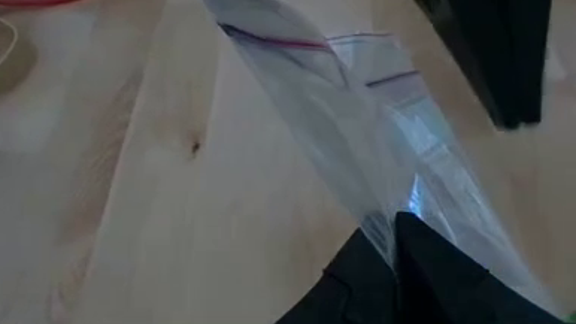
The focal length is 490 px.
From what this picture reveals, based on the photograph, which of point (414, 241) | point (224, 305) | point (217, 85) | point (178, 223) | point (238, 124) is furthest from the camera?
point (217, 85)

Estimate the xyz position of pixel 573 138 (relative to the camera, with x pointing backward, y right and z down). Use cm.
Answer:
(-19.1, 12.1, -1.0)

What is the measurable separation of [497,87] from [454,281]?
0.227ft

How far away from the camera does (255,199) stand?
0.208m

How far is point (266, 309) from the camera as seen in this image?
0.178 meters

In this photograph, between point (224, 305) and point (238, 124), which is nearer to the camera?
point (224, 305)

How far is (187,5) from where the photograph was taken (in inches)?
12.16

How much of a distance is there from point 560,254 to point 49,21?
1.059ft

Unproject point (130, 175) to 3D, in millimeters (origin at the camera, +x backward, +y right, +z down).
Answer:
(-231, -71, 6)

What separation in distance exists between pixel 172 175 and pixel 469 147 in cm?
13.3

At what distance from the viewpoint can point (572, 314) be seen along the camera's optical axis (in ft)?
0.497

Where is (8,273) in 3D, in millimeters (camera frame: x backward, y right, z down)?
(-213, -114, 46)

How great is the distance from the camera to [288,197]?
205 mm

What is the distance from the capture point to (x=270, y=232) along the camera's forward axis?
0.647ft

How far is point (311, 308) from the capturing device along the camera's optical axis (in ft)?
0.211

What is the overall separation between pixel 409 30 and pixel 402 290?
20.0 centimetres

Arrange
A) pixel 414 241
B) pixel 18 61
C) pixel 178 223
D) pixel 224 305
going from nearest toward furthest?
1. pixel 414 241
2. pixel 224 305
3. pixel 178 223
4. pixel 18 61

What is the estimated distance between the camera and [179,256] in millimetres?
200

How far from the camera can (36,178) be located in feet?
0.799

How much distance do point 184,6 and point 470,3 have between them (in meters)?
0.231

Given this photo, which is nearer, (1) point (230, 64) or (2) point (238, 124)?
(2) point (238, 124)

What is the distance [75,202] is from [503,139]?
19.2 cm
